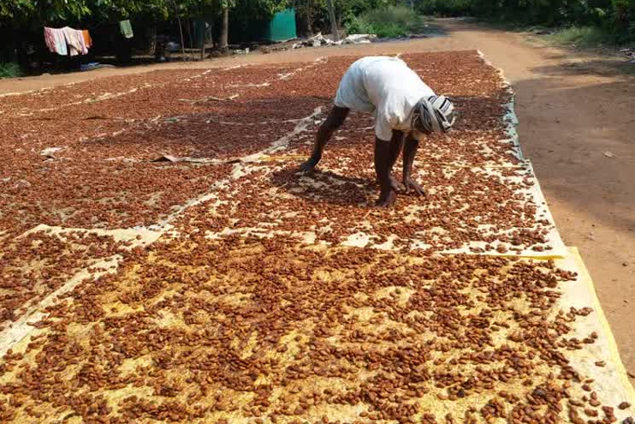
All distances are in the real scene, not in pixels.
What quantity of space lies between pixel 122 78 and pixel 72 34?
5.43 metres

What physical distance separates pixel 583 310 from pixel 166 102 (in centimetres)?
814

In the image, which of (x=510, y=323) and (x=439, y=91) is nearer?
(x=510, y=323)

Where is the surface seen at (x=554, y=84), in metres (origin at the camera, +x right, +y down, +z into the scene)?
(4.36, -2.34, 9.73)

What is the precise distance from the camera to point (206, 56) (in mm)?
20696

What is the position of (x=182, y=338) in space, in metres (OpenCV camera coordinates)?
(-0.67, 0.63, 2.63)

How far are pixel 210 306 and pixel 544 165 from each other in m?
3.88

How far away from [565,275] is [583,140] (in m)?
3.73

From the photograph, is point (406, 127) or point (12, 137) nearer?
point (406, 127)

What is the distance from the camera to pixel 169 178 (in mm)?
5046

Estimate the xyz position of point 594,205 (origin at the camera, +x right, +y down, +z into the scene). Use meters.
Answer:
(2.28, -0.06, 4.37)

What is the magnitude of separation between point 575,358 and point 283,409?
52.0 inches

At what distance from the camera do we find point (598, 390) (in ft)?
7.17

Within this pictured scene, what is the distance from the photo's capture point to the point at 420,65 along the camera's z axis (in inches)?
520

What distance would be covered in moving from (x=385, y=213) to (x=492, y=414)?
6.79ft

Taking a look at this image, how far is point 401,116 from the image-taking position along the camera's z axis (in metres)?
3.70

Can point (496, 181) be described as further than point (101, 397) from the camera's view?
Yes

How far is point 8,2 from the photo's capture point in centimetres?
1409

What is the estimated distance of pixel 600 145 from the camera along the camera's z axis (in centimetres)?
591

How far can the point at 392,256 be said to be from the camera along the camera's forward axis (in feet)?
11.0

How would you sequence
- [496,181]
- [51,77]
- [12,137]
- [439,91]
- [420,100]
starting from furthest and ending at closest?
[51,77], [439,91], [12,137], [496,181], [420,100]

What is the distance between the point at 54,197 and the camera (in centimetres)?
466

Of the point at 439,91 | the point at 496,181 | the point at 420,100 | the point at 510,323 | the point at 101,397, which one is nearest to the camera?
the point at 101,397
